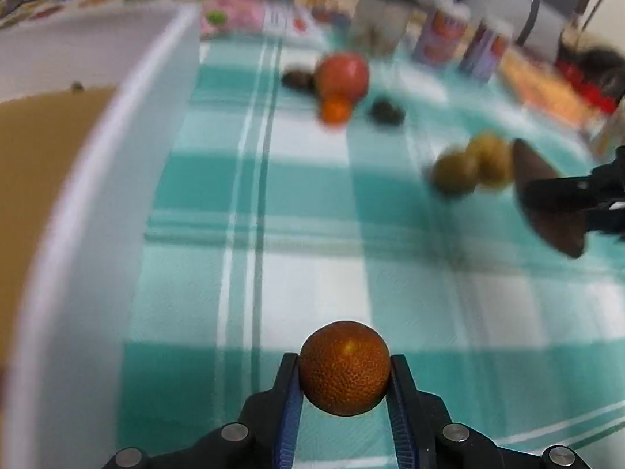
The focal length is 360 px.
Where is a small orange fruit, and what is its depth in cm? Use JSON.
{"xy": [344, 364], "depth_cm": 10.1}
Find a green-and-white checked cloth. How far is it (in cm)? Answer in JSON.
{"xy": [283, 226], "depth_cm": 27.1}
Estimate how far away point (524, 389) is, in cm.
24.9
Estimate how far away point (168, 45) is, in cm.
21.0
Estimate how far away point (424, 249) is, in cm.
29.4
